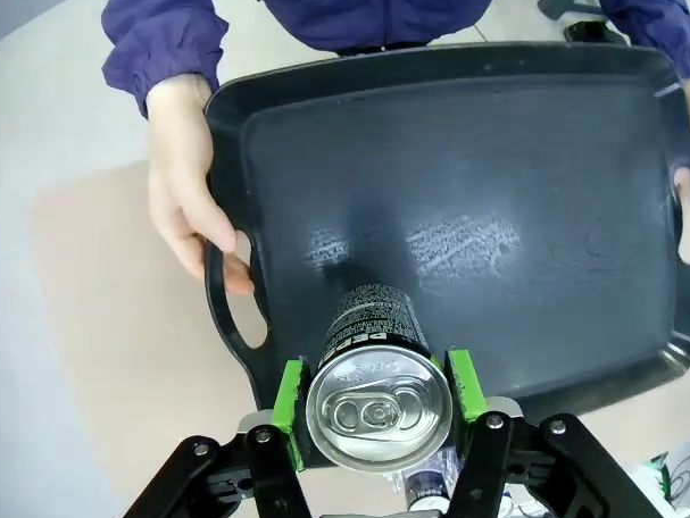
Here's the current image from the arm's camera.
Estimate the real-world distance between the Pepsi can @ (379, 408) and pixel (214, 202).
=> About 6.5 inches
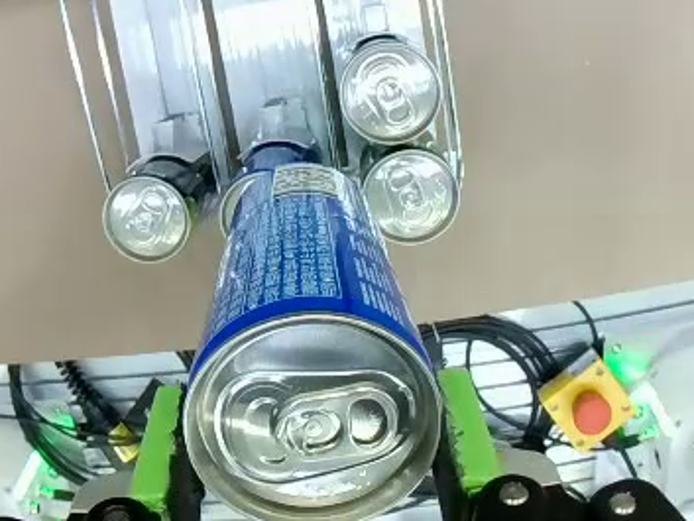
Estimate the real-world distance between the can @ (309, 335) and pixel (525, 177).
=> About 16.3 inches
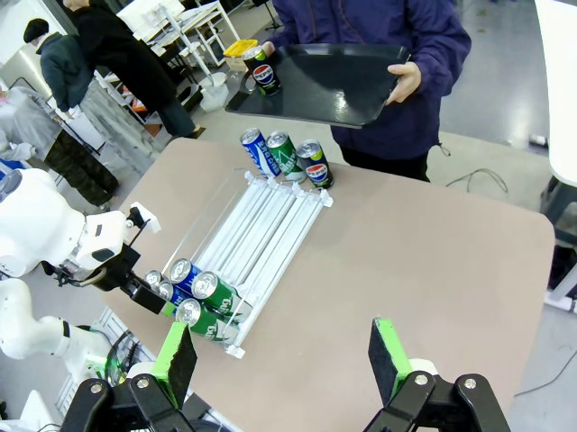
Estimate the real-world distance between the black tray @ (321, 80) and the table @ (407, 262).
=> About 15.2 inches
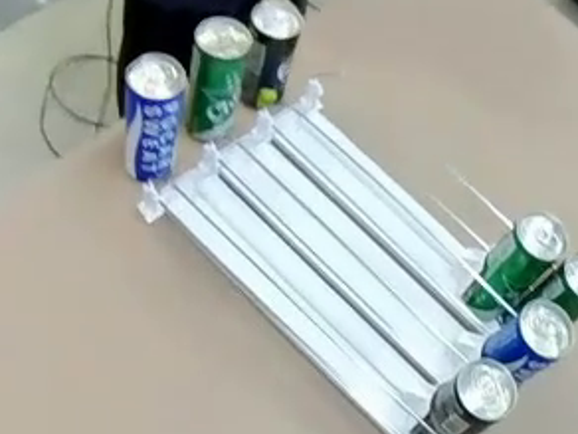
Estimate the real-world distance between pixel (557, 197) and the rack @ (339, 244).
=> About 11.5 inches
